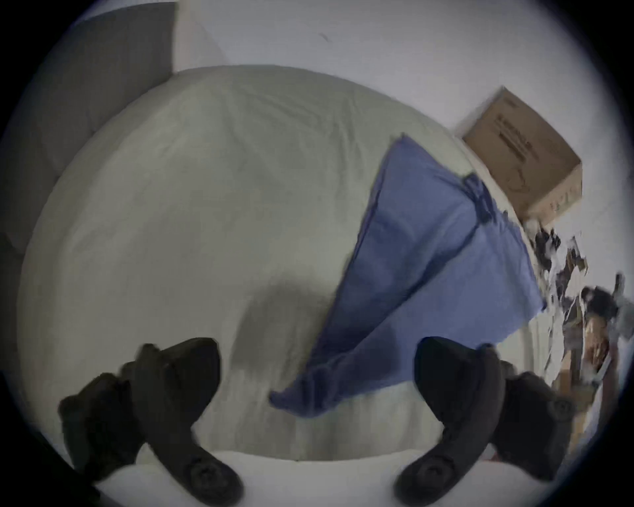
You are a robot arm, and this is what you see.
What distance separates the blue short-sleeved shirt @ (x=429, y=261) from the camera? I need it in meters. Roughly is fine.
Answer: I'd say 0.18 meters.
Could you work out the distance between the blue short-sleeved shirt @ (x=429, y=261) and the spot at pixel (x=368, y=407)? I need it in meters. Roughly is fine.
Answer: roughly 0.16 meters
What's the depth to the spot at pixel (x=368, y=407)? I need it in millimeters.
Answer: Looks like 104 millimeters.
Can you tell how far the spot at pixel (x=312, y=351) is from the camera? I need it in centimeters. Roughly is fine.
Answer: 12 centimeters or so.
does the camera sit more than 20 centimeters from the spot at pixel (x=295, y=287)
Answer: no
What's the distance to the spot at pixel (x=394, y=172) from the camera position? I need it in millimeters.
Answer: It's 244 millimeters away.
